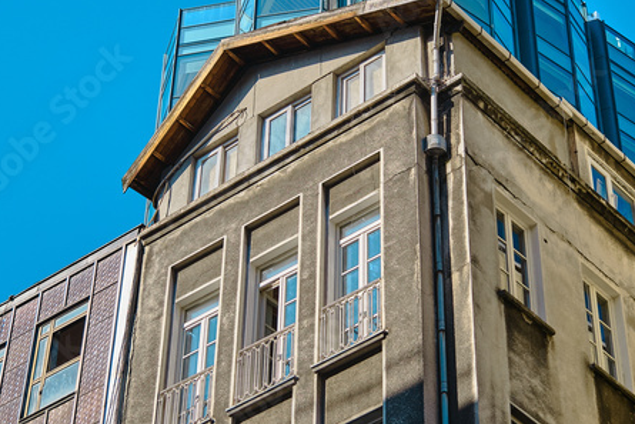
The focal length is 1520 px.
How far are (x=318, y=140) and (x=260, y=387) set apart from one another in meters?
4.46

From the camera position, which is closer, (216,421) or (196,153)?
(216,421)

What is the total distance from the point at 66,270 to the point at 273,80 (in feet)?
18.9

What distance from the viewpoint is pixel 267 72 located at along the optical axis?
28356 mm

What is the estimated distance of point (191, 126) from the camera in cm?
2910

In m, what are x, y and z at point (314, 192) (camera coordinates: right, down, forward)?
(-0.05, -0.33, 24.95)

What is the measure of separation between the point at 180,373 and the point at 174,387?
1.47 ft

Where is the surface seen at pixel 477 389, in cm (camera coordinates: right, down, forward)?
(218, 241, 2077)

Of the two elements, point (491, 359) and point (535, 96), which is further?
point (535, 96)

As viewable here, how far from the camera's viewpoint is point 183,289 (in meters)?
26.6

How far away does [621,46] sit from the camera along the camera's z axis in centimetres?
4083

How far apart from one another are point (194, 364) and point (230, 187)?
3249 mm

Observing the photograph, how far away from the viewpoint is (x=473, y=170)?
77.3ft

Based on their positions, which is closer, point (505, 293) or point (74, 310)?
point (505, 293)

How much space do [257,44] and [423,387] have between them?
9.63m

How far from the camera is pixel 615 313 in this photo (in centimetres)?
2556

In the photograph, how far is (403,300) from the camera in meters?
22.1

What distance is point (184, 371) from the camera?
83.9 ft

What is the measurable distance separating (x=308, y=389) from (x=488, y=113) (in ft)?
18.6

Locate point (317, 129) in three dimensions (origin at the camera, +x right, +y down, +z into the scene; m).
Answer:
(0.00, -1.40, 25.74)

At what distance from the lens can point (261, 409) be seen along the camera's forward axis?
23.1m
